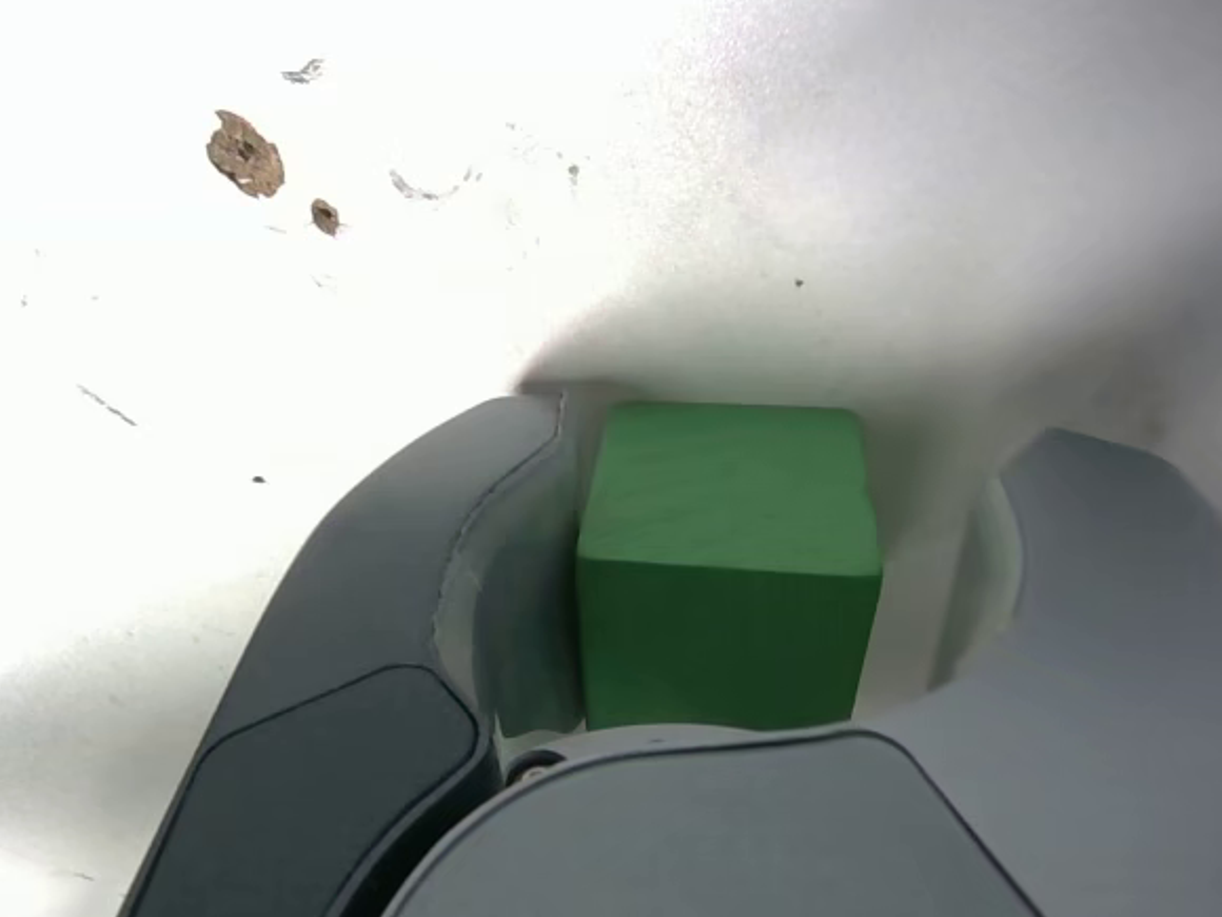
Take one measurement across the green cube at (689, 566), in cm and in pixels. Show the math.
Actual size ≈ 3.9 cm
Edge pixels: (578, 566), (881, 566)
Size in pixels = 881 − 578 = 303 px
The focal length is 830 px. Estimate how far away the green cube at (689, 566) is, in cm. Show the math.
Distance = focal length × actual size / size in pixels = 830 × 3.9 / 303 = 10.7 cm
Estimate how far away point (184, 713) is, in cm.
22.2
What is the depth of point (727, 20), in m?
0.10
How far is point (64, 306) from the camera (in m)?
0.15
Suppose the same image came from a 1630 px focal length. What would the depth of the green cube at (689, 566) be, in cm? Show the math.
Distance = focal length × actual size / size in pixels = 1630 × 3.9 / 303 = 21.0 cm
